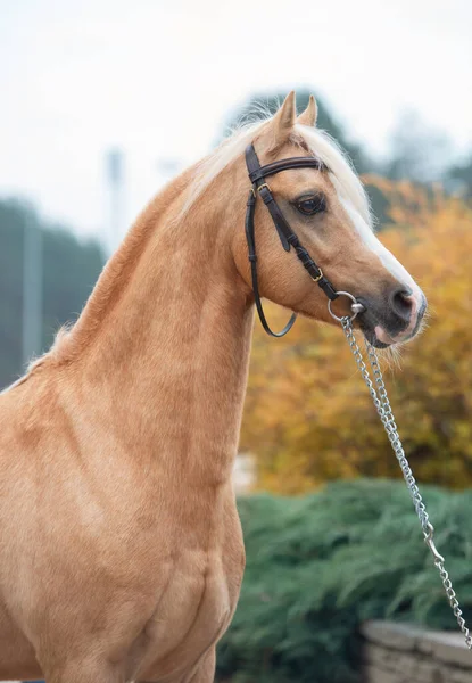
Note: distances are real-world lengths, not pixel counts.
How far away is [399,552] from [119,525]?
294cm

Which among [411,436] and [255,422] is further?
[255,422]

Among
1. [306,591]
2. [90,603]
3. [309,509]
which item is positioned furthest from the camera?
[309,509]

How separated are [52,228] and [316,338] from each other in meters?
39.4

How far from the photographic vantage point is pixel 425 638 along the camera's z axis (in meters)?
4.55

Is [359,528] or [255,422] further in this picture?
[255,422]

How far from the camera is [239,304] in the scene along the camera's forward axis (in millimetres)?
2918

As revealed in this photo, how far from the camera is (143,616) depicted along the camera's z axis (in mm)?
2666

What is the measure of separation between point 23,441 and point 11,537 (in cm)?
34

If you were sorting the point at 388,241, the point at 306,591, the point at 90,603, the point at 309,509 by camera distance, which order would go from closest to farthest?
the point at 90,603 → the point at 306,591 → the point at 309,509 → the point at 388,241

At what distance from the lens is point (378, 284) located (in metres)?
2.69

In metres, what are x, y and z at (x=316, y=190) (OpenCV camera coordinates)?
(0.27, -0.50, 2.77)

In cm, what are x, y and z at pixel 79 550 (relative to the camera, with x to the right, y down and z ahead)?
(-50, 67, 268)

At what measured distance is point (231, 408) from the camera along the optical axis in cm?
291

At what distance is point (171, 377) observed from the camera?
2.88m

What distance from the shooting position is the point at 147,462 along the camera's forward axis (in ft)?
9.25

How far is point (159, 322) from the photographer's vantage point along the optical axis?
115 inches

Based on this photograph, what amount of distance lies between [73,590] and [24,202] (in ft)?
142

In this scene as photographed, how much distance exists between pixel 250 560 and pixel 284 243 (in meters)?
4.18

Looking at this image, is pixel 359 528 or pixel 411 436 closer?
pixel 359 528

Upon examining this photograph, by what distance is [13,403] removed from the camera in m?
3.08

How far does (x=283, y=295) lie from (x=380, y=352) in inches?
18.3

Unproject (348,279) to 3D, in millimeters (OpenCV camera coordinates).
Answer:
(367, -202, 2730)
